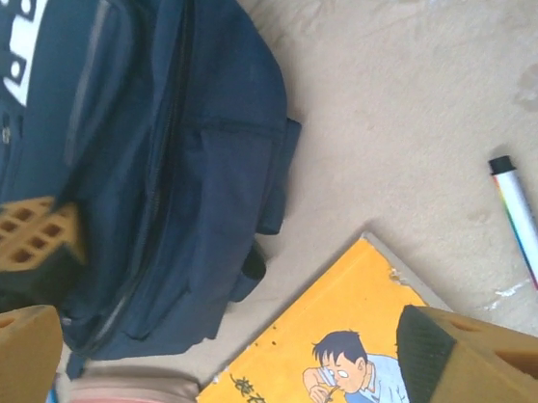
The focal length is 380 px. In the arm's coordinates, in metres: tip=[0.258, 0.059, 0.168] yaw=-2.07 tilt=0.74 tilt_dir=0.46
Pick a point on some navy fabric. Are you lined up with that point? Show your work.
Navy fabric: at (153, 123)
Spot straight below the gripper: (395, 229)
Gap right in the picture ≈ -0.104 m
Gap up in the picture ≈ 0.061 m
Picture right, in the arm's axes = (cos(yaw), sin(yaw)) = (cos(-2.07), sin(-2.07)) = (-0.479, -0.878)
Picture up, in the arm's axes = (-sin(yaw), cos(yaw)) = (0.878, -0.479)
Move = gap right × picture right + gap up × picture up = -0.104 × (-0.479, -0.878) + 0.061 × (0.878, -0.479) = (0.103, 0.062) m
New position = tip + move = (0.258, 0.059) + (0.103, 0.062) = (0.361, 0.121) m
Length of the move = √(0.103² + 0.062²) = 0.120 m
Lined up (within 0.02 m)? 0.120 ≥ 0.02, so no
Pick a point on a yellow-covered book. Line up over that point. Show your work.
Yellow-covered book: at (322, 362)
Spot straight below the gripper: (395, 229)
Gap right in the picture ≈ -0.040 m
Gap up in the picture ≈ -0.089 m
Picture right, in the arm's axes = (cos(yaw), sin(yaw)) = (cos(-2.07), sin(-2.07)) = (-0.479, -0.878)
Picture up, in the arm's axes = (-sin(yaw), cos(yaw)) = (0.878, -0.479)
Move = gap right × picture right + gap up × picture up = -0.040 × (-0.479, -0.878) + (-0.089) × (0.878, -0.479) = (-0.059, 0.078) m
New position = tip + move = (0.258, 0.059) + (-0.059, 0.078) = (0.199, 0.137) m
Length of the move = √((-0.059)² + 0.078²) = 0.098 m
Lined up already (within 0.02 m)? 0.098 ≥ 0.02, so no
